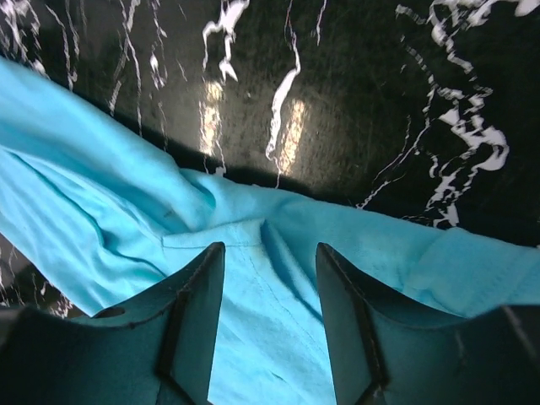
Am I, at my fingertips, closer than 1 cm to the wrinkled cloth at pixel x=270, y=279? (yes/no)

No

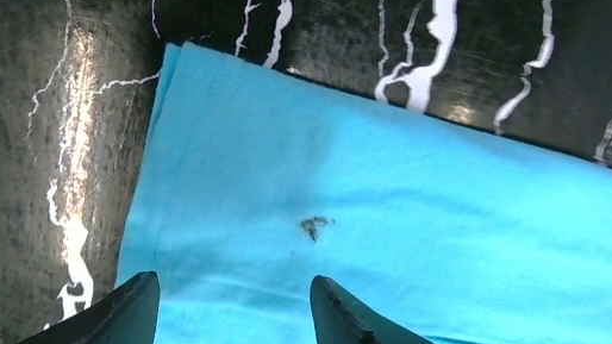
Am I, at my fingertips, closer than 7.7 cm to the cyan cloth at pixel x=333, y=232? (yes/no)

Yes

